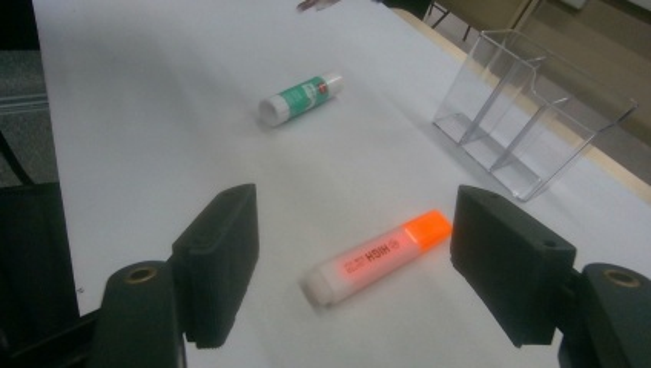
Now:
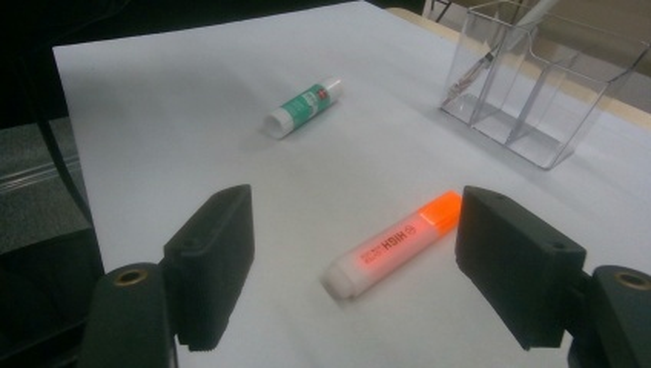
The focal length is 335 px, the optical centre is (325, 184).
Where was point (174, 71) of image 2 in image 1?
[167, 32]
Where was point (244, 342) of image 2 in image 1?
hidden
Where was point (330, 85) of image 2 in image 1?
[331, 79]
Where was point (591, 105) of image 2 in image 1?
[577, 149]
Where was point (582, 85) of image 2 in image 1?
[572, 129]
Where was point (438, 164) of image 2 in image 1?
[425, 180]
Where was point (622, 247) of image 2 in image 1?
hidden
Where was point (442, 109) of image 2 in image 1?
[435, 124]
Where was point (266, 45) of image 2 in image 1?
[268, 23]
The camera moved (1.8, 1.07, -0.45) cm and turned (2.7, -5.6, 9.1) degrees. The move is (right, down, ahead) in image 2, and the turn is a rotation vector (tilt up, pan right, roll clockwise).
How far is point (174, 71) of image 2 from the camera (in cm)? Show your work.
Same point in image 1: (167, 32)
Lens distortion: small
Without the rotation = (167, 32) rotated by (-2.7, 5.6, -9.1) degrees = (188, 79)
Disparity in x = 188 - 174 = 14 px
Pixels from centre = 188 - 325 = -137 px
Depth = (focal length * move right - pixels from centre * move ahead) / disparity = (335 * 1.8 - (-137) * (-0.45)) / 14 = (603 - 61.65) / 14 = 541.35 / 14 = 38.7 cm
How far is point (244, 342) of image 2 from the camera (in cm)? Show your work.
Same point in image 1: hidden, so can't triangulate
Depth: about 18.0 cm
